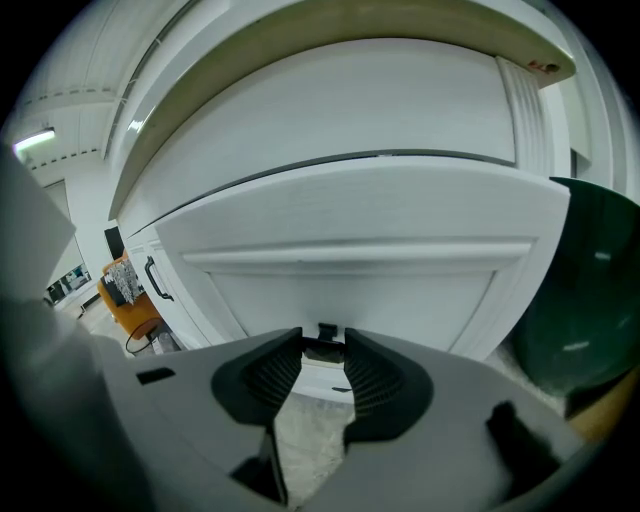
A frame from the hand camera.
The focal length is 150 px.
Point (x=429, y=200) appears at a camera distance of 84 millimeters.
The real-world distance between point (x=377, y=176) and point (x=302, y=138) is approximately 57 millimeters.
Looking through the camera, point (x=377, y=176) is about 86 millimeters away.
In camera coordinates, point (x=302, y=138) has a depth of 87 millimeters.
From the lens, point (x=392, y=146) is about 78 millimeters away.
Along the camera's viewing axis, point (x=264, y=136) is 91 millimeters out.
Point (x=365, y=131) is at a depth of 77 millimeters.
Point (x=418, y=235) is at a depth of 96 millimeters.
